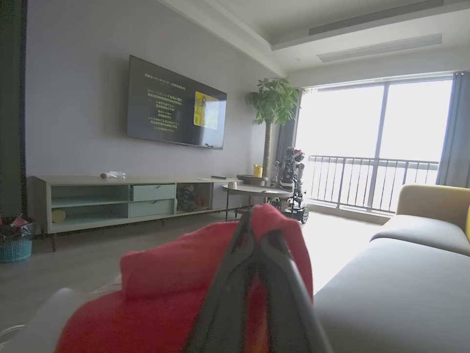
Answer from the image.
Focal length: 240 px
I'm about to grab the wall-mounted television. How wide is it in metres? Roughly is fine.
About 0.7 m across.
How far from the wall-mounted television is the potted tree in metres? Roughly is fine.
Around 1.5 m.
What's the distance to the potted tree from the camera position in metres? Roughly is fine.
Roughly 3.5 m.
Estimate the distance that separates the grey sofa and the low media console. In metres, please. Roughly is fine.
roughly 2.0 m
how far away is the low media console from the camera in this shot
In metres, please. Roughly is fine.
It's about 2.0 m away.
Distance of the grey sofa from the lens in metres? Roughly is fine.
Looks like 0.8 m.
